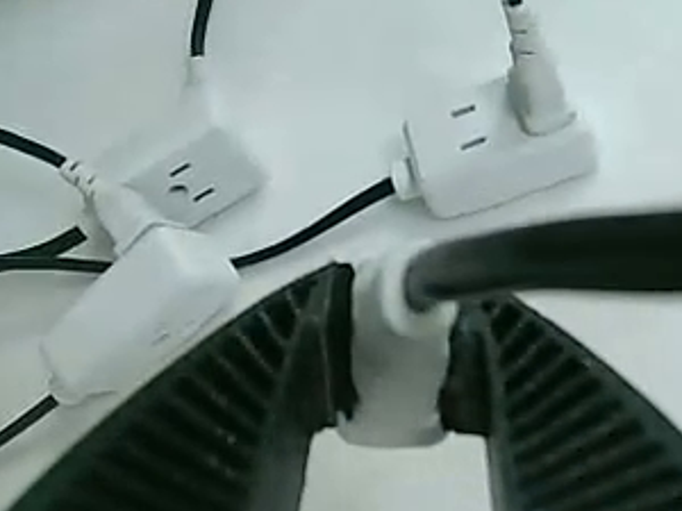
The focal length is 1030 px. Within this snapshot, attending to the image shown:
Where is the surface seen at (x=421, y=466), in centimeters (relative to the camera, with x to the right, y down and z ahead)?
(2.0, 5.2, 26.1)

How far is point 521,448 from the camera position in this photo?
0.101 metres

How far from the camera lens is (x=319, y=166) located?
12.44 inches

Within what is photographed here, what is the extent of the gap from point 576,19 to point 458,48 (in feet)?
0.123

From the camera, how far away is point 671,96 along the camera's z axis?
279 mm

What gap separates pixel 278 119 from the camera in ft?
1.088

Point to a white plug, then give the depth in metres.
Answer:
(389, 405), 0.132 metres

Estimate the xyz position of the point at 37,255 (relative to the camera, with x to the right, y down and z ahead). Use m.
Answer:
(-0.095, -0.001, 0.332)

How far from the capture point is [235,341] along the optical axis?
0.394 feet

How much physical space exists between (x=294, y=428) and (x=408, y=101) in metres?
0.210

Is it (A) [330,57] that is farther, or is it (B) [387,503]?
(A) [330,57]

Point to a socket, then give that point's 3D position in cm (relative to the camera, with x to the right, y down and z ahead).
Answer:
(478,162), at (3.6, -2.5, 27.1)

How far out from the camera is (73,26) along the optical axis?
393mm

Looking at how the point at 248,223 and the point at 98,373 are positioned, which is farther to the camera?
the point at 248,223

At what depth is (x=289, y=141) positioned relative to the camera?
325 mm

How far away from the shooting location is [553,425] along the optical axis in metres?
0.104

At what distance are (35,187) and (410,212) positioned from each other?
0.460 ft

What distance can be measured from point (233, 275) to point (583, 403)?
7.48 inches

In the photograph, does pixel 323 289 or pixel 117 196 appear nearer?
pixel 323 289
